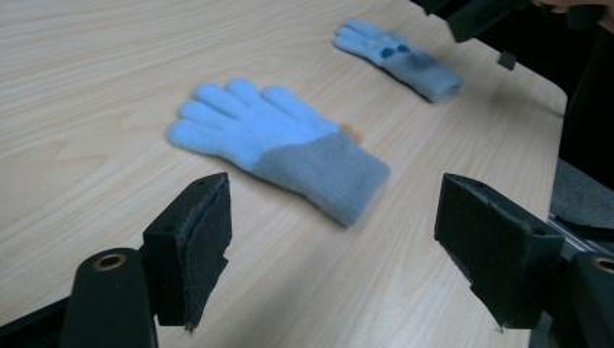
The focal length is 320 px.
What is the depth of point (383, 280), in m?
0.167
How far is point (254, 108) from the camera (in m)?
0.212
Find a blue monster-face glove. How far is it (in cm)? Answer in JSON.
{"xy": [254, 126], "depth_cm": 19.8}
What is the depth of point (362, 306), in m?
0.155
